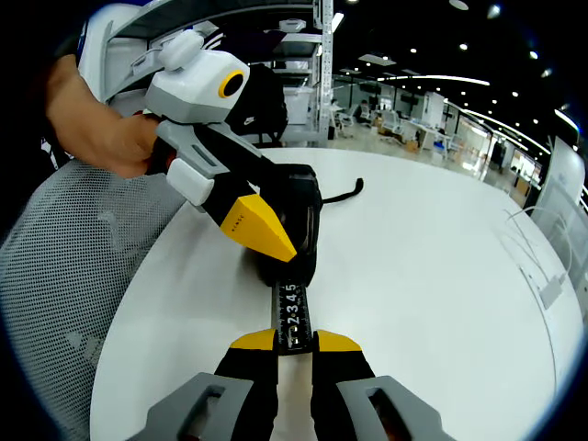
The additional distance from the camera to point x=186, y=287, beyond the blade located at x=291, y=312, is 2.8 centimetres.
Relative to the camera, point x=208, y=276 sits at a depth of 16.8 centimetres.
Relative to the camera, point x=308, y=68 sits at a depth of 148.2 centimetres.
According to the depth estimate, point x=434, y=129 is 332.8 centimetres from the camera.
